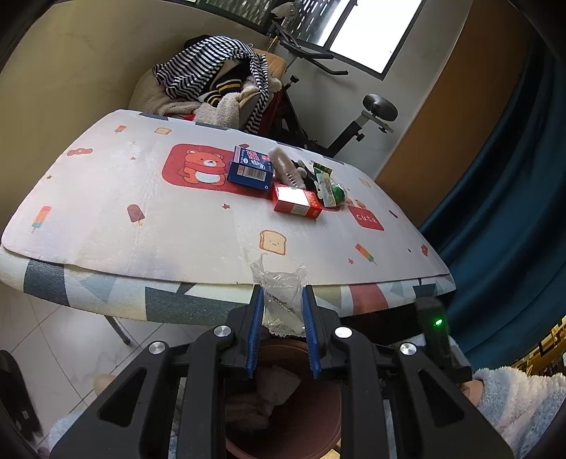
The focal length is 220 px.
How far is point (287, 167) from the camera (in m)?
0.43
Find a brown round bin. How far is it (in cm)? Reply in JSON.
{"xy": [318, 417], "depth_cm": 34.0}
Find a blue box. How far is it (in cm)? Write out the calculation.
Location: (250, 168)
Edges: (230, 161), (274, 173)
Size in the image = sqrt((274 - 230)**2 + (173 - 161)**2) = 46 px
Actual size ~ 8.2 cm
Depth = focal length * actual size / size in the image = 220 * 8.2 / 46 = 39.2 cm
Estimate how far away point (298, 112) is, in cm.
137.4
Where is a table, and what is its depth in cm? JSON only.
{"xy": [106, 212], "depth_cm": 22.8}
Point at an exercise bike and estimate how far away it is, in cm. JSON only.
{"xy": [345, 137], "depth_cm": 110.1}
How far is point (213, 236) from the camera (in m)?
0.28
